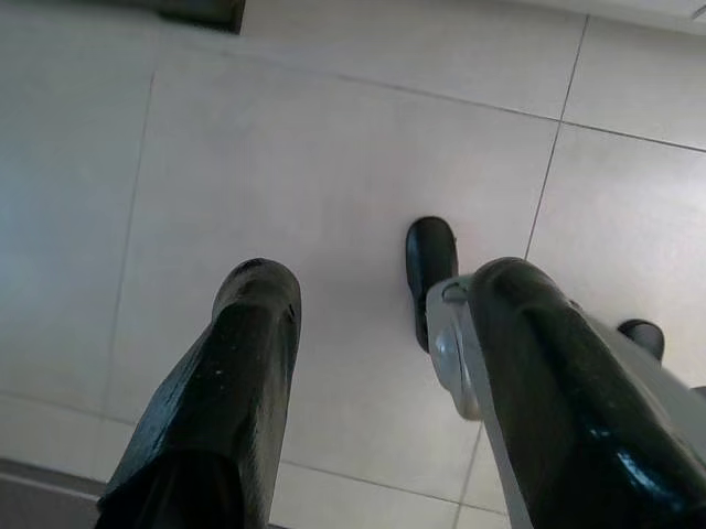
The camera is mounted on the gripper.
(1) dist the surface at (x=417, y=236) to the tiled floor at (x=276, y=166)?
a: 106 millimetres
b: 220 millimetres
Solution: b: 220 millimetres
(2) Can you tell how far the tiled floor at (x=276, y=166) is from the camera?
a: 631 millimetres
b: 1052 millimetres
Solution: a: 631 millimetres
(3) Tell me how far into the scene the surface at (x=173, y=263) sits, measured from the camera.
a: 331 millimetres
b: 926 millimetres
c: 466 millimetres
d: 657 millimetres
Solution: d: 657 millimetres
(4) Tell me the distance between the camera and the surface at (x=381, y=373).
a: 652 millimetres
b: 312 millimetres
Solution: a: 652 millimetres
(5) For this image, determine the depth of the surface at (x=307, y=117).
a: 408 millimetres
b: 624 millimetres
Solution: b: 624 millimetres
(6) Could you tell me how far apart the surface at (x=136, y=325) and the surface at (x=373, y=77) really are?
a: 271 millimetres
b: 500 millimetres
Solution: b: 500 millimetres
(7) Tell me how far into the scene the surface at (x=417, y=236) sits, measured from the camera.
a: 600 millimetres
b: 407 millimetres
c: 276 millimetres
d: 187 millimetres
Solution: a: 600 millimetres
